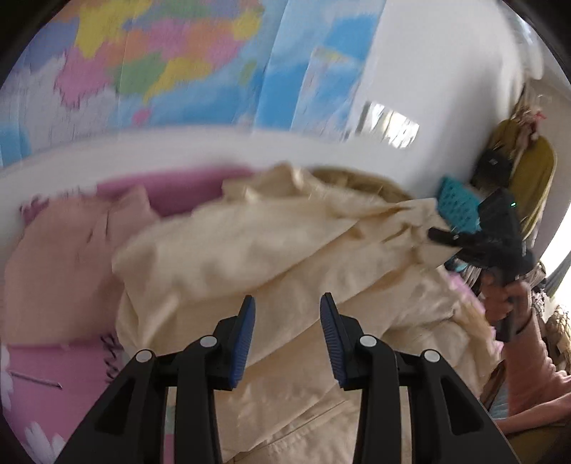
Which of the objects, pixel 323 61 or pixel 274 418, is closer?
pixel 274 418

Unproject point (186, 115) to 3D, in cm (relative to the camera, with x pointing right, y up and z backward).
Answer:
(-16.1, 21.1, -28.7)

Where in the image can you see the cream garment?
(286,250)

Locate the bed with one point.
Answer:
[52,368]

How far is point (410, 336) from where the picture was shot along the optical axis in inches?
9.72

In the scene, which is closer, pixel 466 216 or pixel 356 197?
pixel 356 197

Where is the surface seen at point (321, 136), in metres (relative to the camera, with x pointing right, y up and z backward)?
(0.074, 0.228, -0.420)

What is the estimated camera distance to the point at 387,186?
0.488m

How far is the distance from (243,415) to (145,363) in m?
0.126

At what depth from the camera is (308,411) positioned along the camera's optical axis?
15.4cm

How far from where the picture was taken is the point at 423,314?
0.260m

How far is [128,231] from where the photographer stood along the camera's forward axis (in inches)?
9.31

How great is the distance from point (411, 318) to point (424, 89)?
0.589 m

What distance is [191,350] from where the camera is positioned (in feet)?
0.230

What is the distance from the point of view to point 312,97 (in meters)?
0.349

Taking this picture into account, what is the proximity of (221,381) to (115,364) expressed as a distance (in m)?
0.211

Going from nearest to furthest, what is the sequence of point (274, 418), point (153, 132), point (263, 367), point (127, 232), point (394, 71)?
point (274, 418), point (263, 367), point (127, 232), point (153, 132), point (394, 71)

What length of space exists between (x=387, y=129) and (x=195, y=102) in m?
0.449

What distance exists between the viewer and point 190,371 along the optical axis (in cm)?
5.9
